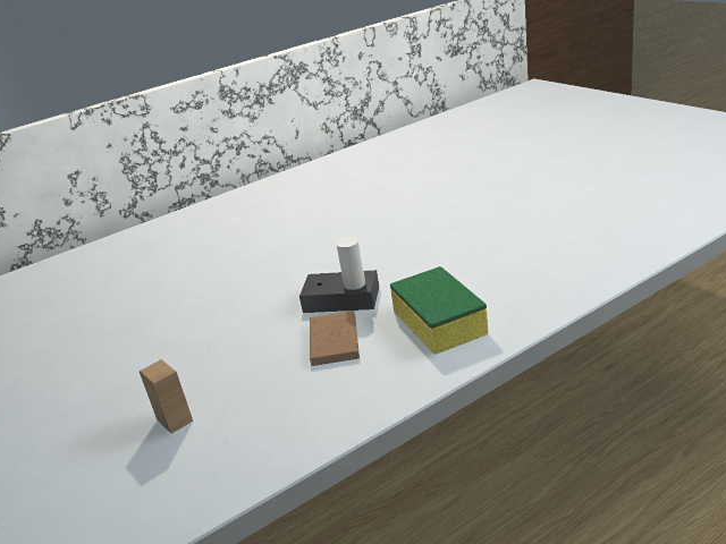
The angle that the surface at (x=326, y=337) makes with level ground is 0 degrees.
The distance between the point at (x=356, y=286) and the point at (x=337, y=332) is 0.076 metres.
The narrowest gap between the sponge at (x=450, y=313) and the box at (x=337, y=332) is 0.047 metres.
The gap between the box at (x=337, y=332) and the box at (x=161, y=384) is 0.140 metres.
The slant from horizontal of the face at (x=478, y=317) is 89 degrees.
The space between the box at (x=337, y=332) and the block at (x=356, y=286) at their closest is 0.016 metres.
